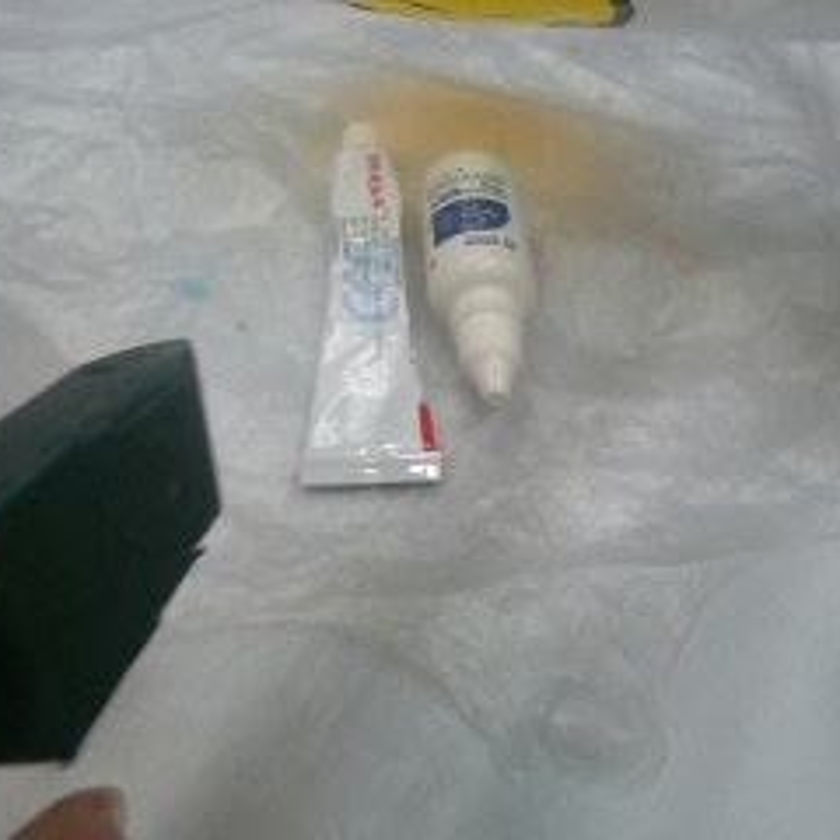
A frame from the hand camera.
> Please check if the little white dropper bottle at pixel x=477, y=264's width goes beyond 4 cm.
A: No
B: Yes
A
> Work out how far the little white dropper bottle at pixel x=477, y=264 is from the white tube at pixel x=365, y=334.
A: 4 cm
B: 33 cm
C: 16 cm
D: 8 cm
A
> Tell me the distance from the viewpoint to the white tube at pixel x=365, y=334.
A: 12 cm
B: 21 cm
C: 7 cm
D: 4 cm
B
